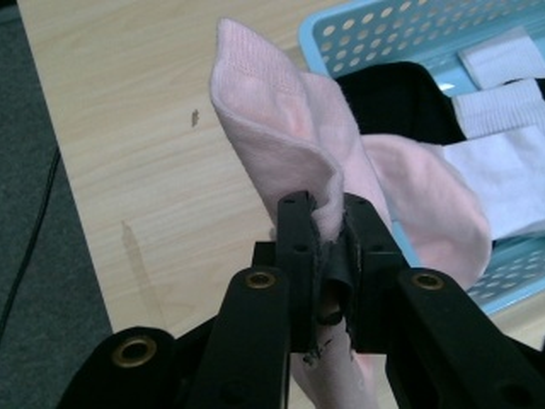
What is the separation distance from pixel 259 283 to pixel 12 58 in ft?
4.150

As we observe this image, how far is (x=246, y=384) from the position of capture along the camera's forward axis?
0.050m

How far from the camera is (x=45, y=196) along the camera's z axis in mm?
938

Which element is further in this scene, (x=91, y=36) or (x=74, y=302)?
(x=74, y=302)

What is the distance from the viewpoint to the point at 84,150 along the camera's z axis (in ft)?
1.004

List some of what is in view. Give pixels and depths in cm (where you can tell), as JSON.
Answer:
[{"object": "blue basket", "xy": [372, 29], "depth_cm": 26.9}, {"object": "pink sock", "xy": [278, 128]}]

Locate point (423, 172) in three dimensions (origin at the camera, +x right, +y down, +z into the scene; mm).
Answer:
(97, -20, 233)

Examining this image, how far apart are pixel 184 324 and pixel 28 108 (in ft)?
3.254

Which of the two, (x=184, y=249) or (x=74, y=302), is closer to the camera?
(x=184, y=249)

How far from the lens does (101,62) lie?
32.6 cm

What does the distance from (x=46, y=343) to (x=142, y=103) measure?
78.1cm

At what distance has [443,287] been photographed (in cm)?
7.0

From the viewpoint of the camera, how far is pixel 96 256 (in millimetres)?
285

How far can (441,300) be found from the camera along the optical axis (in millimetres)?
66

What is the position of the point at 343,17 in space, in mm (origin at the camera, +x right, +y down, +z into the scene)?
(48, -126, 246)

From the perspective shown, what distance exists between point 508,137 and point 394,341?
0.265 metres

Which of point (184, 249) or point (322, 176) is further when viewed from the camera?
point (184, 249)

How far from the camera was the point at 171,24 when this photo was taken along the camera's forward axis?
336 mm
